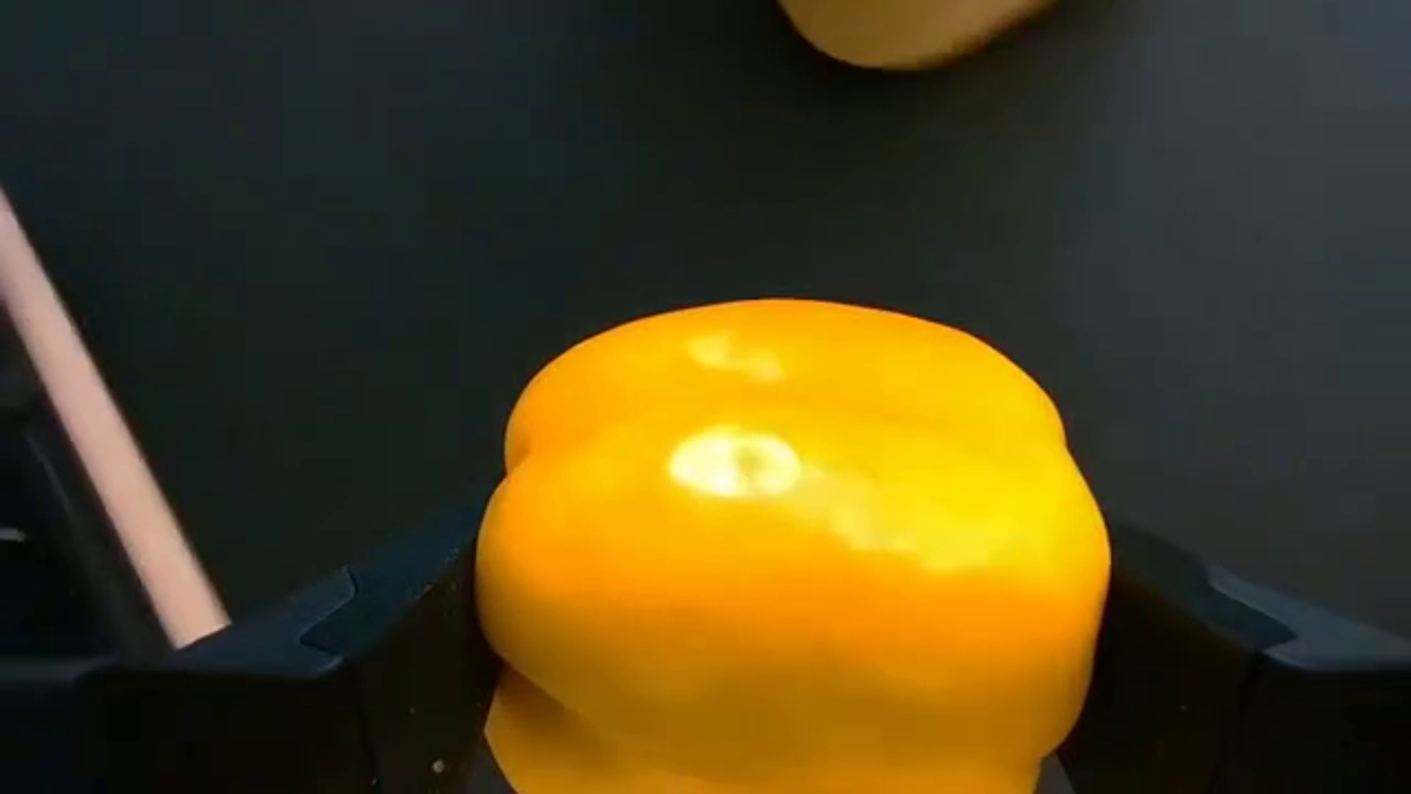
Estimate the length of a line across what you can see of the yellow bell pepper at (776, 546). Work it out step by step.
True span ≈ 6.8 cm
Edges: (479, 546), (1105, 546)
Span in the image = 1105 − 479 = 626 px
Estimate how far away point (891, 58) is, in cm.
19.8
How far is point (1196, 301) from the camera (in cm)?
19.3
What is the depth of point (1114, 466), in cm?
19.3
